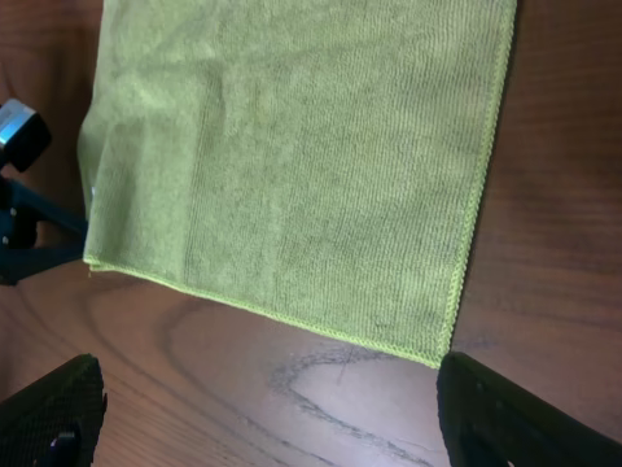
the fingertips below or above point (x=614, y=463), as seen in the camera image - above
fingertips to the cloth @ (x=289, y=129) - 17 centimetres
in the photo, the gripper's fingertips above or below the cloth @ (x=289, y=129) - below
